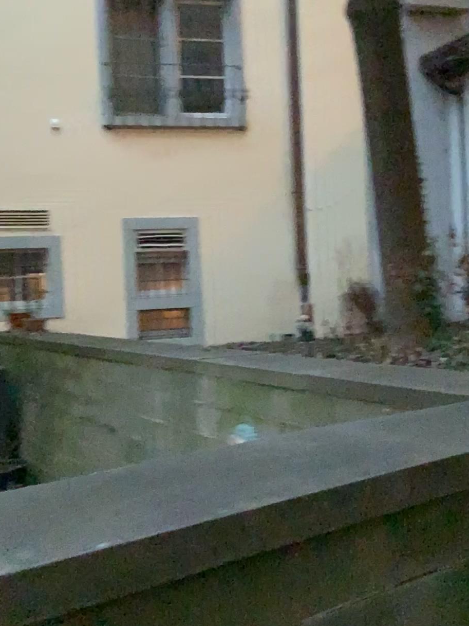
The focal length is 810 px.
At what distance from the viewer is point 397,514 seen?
1.66m

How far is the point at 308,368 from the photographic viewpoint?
3.52 metres

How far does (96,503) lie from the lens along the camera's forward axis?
1443 mm

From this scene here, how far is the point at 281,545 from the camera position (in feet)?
4.83

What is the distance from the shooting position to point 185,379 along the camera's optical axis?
14.2ft

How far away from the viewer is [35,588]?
118 cm

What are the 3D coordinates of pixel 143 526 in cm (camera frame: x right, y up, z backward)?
(-14, -33, -129)

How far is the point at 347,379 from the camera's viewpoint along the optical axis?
3.22 m

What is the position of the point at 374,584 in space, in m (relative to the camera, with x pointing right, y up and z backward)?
(0.27, -0.53, -1.61)

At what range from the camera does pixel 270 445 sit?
1875 mm

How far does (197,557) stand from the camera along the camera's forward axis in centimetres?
135
